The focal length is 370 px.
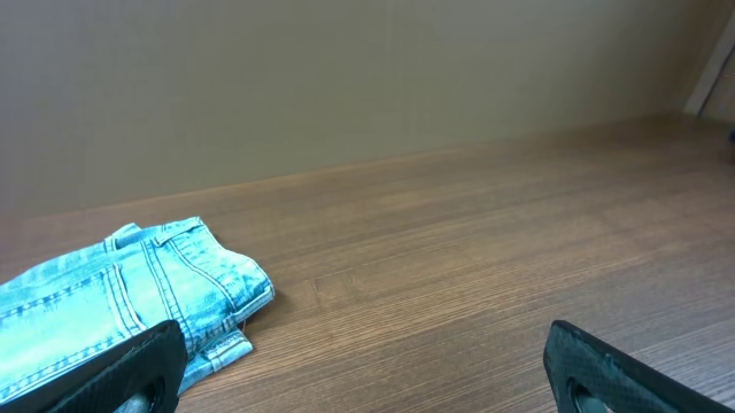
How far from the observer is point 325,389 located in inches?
10.92

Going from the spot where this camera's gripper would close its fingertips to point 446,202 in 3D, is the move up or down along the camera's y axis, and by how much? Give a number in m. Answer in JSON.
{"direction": "up", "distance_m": 0.041}

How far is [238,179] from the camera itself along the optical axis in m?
0.60

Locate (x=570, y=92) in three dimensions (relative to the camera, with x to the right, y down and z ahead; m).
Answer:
(0.404, -0.230, 0.739)

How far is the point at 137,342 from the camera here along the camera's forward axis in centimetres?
7.8

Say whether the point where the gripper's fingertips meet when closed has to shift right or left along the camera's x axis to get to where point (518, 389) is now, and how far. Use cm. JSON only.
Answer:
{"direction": "right", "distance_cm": 11.2}

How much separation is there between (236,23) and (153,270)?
0.34 metres

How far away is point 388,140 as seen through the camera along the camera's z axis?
25.89 inches

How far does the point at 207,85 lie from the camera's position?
0.52 m

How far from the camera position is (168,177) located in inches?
22.12

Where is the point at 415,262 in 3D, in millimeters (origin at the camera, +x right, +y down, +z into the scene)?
(51, 60, 407)

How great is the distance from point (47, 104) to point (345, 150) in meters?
0.41

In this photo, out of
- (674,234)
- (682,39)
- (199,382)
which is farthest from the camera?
(682,39)

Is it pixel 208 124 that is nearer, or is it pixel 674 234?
pixel 674 234

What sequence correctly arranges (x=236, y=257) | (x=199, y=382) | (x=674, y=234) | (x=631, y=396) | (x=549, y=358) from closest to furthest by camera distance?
1. (x=631, y=396)
2. (x=549, y=358)
3. (x=199, y=382)
4. (x=236, y=257)
5. (x=674, y=234)

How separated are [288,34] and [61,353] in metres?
0.45

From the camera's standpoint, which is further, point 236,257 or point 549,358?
point 236,257

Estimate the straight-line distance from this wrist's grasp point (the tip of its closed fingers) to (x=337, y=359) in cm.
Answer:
22.5

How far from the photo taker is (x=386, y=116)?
2.078 ft

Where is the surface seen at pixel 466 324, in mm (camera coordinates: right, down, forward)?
(87, 103, 329)

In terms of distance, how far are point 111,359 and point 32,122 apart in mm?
570

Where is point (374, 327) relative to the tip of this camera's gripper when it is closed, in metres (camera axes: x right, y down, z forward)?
(0.007, 0.072, 0.233)

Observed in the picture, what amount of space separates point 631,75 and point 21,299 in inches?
40.56

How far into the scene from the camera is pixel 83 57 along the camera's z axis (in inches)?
18.00

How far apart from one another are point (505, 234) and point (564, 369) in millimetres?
382

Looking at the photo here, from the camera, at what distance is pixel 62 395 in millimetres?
59

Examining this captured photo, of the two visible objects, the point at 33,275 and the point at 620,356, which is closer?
the point at 620,356
